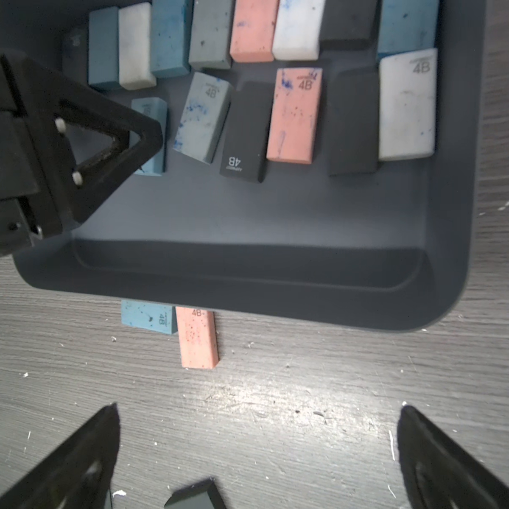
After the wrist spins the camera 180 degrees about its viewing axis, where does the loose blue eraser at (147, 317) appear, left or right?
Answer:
right
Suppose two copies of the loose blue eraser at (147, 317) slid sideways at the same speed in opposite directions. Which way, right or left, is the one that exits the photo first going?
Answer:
left
